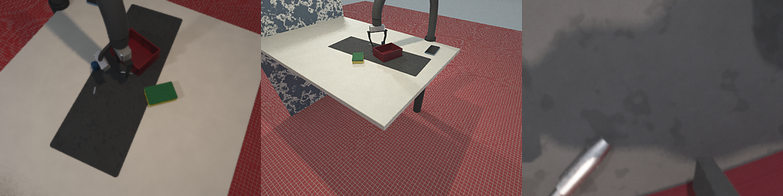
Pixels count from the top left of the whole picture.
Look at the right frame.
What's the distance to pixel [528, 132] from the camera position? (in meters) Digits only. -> 0.11
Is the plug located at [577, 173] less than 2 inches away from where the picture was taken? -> No
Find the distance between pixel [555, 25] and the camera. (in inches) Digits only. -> 4
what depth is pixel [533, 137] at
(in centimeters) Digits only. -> 11
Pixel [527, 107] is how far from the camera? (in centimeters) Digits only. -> 11
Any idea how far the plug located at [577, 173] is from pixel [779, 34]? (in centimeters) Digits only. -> 9
